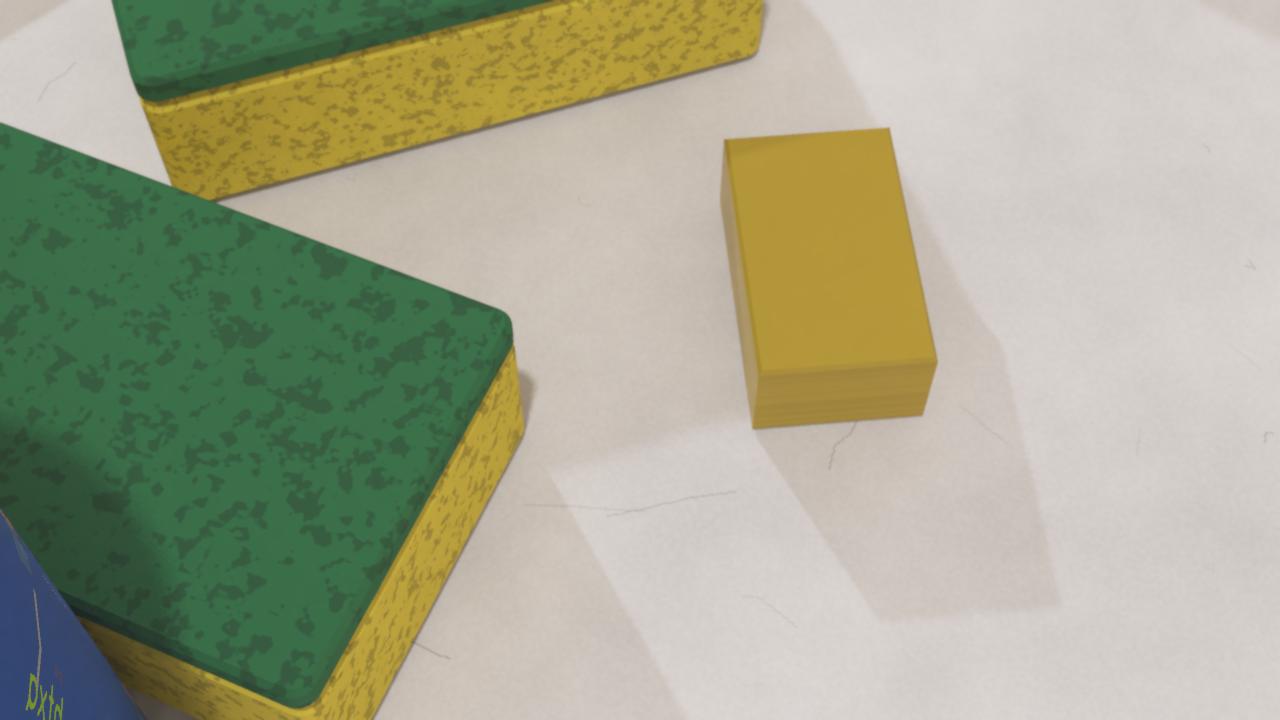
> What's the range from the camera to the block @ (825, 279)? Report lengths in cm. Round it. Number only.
29
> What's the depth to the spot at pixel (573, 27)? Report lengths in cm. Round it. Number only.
32
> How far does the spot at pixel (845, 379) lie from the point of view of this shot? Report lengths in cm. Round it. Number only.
29
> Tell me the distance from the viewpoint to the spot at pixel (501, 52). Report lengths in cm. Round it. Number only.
32
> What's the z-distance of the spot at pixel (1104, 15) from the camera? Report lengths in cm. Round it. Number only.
35
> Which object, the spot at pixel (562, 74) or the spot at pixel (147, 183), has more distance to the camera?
spot at pixel (562, 74)
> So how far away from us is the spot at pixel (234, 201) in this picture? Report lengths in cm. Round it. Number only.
33
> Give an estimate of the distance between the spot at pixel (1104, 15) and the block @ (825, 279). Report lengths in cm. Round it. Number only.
10
